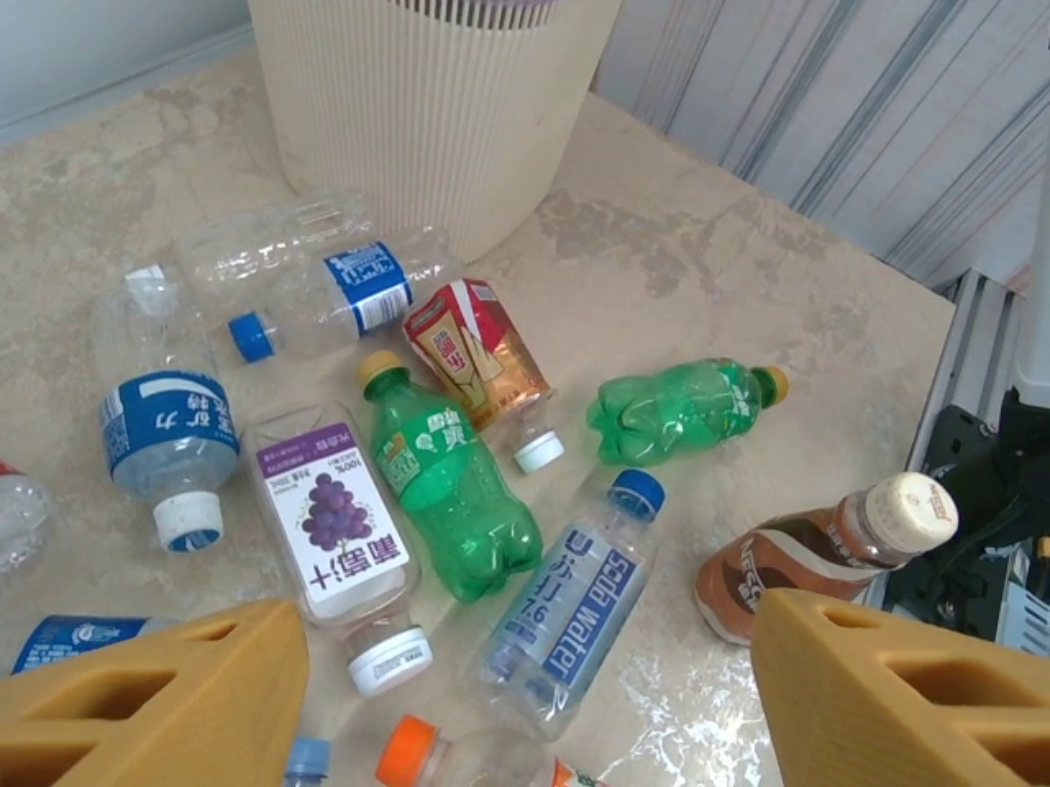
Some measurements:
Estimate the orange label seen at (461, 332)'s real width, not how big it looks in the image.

I'd estimate 5.7 cm.

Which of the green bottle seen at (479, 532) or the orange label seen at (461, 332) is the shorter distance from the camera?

The green bottle, it seems.

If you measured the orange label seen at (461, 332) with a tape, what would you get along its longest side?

Maybe 8.7 cm.

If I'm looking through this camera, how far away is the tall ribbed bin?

Roughly 37.2 cm.

